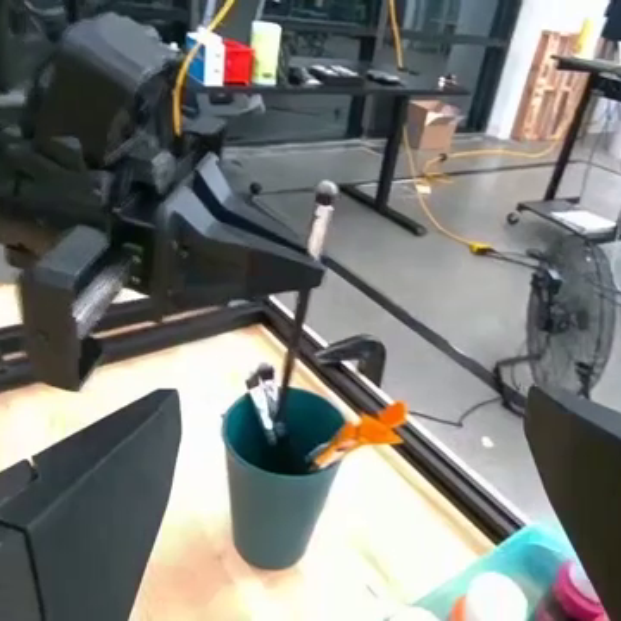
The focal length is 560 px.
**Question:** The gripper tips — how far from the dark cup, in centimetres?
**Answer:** approx. 23.4 cm

